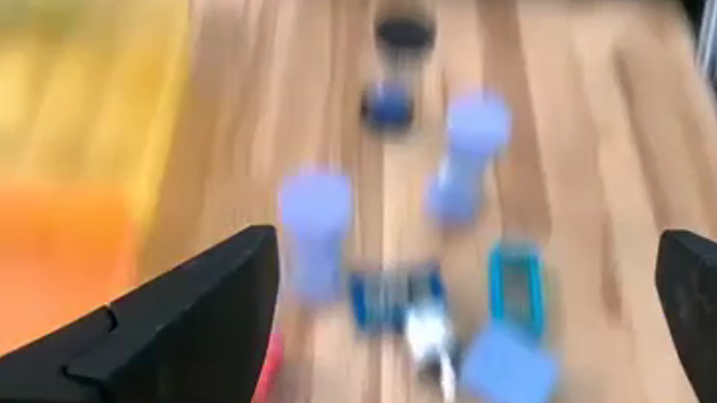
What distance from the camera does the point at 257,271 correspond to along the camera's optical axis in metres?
0.095

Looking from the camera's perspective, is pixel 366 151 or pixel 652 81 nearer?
pixel 366 151

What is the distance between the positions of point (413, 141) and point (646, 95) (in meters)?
0.236

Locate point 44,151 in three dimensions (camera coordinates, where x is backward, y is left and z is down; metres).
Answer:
(-0.491, 0.232, -0.038)

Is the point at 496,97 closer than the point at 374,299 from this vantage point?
No

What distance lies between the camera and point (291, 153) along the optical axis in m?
0.510

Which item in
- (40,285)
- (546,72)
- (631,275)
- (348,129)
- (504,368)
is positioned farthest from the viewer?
(546,72)

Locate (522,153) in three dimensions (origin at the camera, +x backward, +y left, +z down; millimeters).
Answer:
(-528, -138, -41)

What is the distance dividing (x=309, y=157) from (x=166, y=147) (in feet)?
0.348

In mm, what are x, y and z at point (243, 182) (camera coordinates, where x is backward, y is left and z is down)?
(-492, 85, -15)

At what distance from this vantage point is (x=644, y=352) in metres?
0.444

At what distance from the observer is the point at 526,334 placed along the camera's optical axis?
43.4 centimetres

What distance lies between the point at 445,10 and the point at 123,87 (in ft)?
0.988

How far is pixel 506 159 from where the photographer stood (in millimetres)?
523

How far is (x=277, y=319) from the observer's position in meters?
0.439

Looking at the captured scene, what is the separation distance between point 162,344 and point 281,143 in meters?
0.449

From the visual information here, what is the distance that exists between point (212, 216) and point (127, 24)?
188mm

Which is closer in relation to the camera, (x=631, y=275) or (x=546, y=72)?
(x=631, y=275)

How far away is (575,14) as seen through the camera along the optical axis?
0.627 m

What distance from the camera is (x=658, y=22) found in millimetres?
633

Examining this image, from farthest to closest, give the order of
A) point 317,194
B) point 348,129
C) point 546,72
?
point 546,72 → point 348,129 → point 317,194

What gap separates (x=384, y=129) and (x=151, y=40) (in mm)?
212

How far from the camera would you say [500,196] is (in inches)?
19.84
